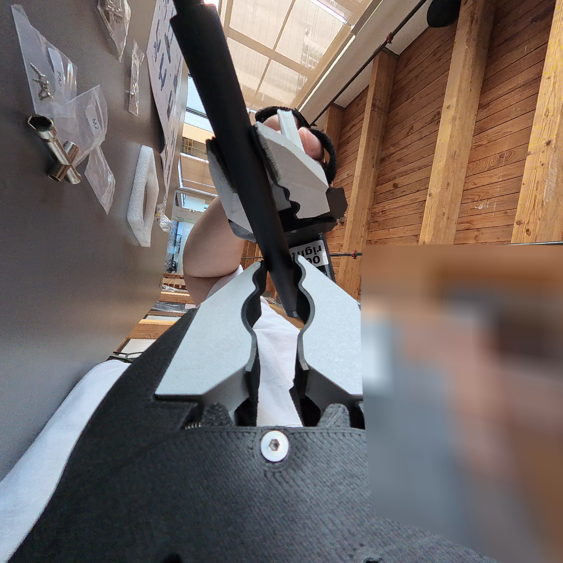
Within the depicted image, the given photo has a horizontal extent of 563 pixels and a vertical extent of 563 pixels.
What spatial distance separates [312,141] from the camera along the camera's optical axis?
183 mm

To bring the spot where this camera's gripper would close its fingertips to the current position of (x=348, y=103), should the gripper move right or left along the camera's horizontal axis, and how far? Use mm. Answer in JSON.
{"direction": "right", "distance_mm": 1223}

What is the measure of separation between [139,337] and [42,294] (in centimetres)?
257.3

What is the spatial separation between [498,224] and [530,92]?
1048 mm

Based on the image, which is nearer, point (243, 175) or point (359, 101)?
point (243, 175)

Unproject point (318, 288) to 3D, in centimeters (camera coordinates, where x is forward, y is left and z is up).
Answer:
(10.5, -1.6, -0.3)

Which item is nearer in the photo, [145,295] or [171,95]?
[171,95]

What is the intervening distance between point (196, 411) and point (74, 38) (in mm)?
229

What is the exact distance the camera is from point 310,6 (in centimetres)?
303.3

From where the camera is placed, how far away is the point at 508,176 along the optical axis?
6.339 feet

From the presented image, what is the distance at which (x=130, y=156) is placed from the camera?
0.290m

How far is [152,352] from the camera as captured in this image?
76 mm

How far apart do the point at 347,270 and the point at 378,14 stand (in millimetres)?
3082

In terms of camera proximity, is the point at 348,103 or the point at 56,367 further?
the point at 348,103

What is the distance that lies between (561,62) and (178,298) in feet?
16.355

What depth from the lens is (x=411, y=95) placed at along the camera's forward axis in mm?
2977

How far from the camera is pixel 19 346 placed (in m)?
0.137

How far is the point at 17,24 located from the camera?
0.104 metres

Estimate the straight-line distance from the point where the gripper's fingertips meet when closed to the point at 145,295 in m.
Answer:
0.508

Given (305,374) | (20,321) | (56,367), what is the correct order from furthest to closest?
(56,367) → (20,321) → (305,374)

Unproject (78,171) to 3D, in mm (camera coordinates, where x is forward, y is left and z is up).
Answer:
(174, 149, 81)

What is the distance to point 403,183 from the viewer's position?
9.597ft

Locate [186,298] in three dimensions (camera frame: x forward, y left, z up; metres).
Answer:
(4.438, 1.788, -0.328)

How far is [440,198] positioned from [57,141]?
2649 mm

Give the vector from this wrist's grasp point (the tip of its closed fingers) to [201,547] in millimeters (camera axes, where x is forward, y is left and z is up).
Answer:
(-115, 12, -57)

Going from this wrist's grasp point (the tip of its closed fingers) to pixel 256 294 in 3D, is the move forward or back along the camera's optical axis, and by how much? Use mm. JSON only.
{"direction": "back", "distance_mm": 50}

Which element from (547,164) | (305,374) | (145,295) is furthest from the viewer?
(547,164)
